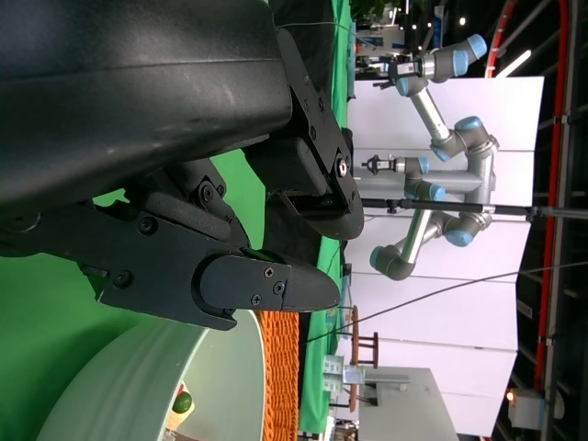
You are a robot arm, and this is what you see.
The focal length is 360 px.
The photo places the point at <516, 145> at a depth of 2.01 m.
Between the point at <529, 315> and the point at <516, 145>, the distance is 3.98 m.
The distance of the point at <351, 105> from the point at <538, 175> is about 3.91 m.
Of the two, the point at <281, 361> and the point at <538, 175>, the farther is the point at <538, 175>.
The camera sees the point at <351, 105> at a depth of 2.14 m.
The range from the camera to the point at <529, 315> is 4.98 m.
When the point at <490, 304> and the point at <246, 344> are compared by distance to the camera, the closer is the point at <246, 344>.
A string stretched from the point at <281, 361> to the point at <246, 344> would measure 0.21 m.
